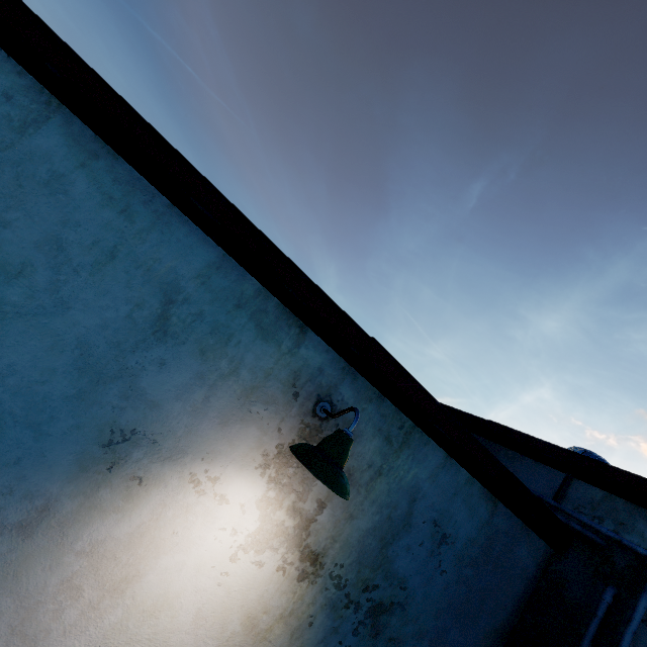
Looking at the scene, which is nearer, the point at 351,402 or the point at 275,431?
the point at 275,431

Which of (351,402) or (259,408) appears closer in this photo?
(259,408)

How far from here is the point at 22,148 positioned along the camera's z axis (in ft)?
6.13

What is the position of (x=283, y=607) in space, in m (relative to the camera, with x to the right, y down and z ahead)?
(-0.30, 2.10, 2.40)

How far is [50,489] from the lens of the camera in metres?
1.93

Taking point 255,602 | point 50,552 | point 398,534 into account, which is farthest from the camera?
point 398,534

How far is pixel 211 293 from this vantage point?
2.21m

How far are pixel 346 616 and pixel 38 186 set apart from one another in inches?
145

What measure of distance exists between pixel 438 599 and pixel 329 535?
130cm

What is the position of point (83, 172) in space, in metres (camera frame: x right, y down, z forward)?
(-1.46, -0.92, 1.96)

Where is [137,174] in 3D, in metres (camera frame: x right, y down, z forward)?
(-1.18, -0.95, 2.06)

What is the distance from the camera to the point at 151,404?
210cm

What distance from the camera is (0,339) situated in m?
1.85

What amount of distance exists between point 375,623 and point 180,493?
6.47 ft

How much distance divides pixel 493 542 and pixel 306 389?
7.91 ft

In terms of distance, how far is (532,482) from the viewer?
3.93 metres

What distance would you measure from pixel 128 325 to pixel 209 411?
2.52ft

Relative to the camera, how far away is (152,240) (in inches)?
82.2

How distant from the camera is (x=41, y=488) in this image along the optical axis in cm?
192

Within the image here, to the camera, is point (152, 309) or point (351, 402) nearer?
point (152, 309)

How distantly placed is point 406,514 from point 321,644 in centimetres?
115

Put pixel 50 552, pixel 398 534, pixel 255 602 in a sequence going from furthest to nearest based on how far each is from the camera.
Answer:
pixel 398 534, pixel 255 602, pixel 50 552

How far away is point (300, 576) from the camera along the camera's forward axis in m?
2.44
